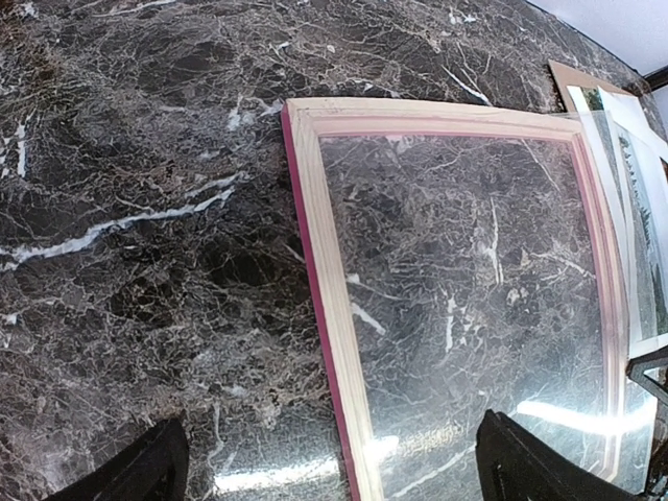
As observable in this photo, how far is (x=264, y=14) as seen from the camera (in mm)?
231

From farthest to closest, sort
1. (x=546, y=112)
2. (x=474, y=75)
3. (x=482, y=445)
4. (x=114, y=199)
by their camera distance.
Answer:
(x=546, y=112) > (x=474, y=75) > (x=114, y=199) > (x=482, y=445)

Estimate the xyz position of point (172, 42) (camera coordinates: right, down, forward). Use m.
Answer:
(-0.107, -0.148, 0.207)

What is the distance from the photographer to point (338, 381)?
7.68 inches

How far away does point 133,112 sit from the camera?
7.67 inches

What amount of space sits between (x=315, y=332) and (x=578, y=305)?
0.273 metres

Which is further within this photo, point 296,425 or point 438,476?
point 438,476

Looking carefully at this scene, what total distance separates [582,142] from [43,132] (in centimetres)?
51.2

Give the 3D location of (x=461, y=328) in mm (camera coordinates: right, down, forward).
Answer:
(101, 56, 247)

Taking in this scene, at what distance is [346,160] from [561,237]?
0.228 metres

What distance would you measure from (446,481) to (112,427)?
9.49 inches

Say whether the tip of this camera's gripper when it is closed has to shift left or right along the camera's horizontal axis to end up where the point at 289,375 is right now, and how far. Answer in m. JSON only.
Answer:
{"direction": "left", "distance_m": 0.024}

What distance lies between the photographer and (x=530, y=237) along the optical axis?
28.1 centimetres

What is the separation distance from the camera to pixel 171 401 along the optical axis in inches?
7.22

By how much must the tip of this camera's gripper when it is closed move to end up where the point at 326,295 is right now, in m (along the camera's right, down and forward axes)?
(-0.002, -0.029, 0.108)

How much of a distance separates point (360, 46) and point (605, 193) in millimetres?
332

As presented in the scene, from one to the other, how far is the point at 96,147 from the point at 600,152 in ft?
1.683

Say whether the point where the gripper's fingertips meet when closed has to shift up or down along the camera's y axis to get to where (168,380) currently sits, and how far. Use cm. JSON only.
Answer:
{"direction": "down", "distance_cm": 2.0}

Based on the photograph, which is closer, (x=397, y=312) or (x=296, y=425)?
(x=296, y=425)

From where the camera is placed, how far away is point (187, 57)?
20.9 cm

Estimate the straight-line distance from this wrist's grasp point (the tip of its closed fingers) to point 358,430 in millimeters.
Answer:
115

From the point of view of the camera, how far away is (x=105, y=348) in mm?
176

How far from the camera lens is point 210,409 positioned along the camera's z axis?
190 millimetres

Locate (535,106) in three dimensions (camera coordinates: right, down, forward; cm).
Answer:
(22.2, -15.2, 31.1)

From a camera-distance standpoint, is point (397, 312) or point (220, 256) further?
point (397, 312)

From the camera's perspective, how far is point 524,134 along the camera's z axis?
0.296 m

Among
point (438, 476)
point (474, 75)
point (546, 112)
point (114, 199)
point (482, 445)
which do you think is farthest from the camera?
point (546, 112)
